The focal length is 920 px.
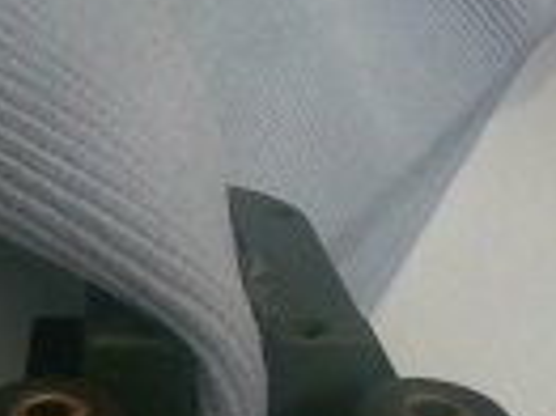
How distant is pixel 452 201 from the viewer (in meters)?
0.159

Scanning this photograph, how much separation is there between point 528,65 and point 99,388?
0.127 meters

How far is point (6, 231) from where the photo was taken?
8.4 cm

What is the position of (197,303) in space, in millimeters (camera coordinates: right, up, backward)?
(-8, -9, -83)

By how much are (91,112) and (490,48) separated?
108mm

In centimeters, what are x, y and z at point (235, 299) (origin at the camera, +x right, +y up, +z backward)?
(-0.4, -0.8, -8.5)

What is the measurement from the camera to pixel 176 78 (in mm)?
95

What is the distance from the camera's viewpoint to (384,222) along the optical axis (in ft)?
0.478

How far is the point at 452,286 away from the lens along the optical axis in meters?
0.152

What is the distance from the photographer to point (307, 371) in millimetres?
84

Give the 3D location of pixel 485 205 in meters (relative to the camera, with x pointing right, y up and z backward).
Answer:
(0.033, 0.000, -0.162)

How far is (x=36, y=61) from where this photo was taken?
86mm

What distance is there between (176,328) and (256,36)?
7.8cm

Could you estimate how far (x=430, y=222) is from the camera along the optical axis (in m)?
0.153

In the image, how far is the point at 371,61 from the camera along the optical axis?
0.162 m
